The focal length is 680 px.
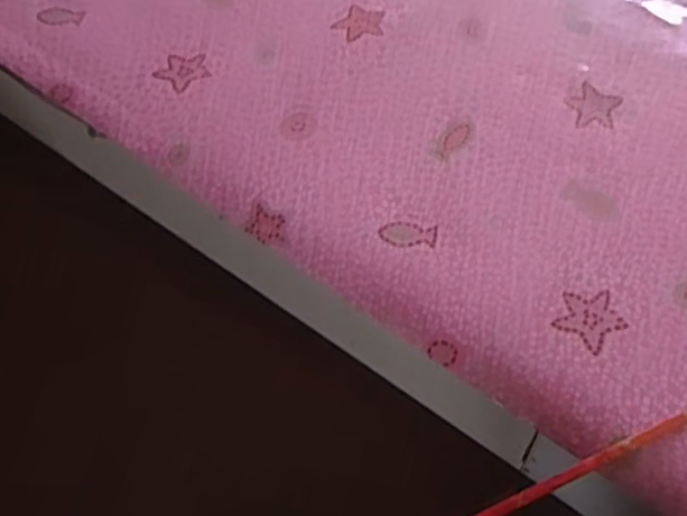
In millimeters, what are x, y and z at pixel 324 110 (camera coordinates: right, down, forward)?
(-25, -206, 951)

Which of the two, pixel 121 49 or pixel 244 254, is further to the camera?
pixel 244 254

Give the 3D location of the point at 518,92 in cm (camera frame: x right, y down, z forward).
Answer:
(24.8, -23.4, 93.4)

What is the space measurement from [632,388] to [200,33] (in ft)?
2.579

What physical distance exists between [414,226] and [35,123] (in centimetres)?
130.3

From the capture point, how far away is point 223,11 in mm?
1057

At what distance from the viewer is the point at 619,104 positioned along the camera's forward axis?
35.66 inches

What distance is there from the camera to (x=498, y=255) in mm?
813

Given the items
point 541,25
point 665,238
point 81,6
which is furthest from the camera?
point 81,6

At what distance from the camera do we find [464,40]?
98.8 centimetres

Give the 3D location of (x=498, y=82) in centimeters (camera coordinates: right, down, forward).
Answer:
(22.2, -25.1, 94.7)

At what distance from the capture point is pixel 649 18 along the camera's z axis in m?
0.969

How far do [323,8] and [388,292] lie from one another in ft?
1.601

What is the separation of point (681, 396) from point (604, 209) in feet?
0.814

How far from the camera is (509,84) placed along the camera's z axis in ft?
3.098

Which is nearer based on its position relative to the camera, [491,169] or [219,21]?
[491,169]

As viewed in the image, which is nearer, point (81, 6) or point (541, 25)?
point (541, 25)

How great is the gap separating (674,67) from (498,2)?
11.05 inches

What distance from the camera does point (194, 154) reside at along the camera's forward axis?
934mm

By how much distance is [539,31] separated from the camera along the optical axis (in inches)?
38.65

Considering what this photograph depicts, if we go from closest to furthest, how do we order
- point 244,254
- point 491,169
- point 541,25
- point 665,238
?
point 665,238 → point 491,169 → point 541,25 → point 244,254

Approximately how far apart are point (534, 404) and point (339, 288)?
10.45 inches

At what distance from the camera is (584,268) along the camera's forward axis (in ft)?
2.593
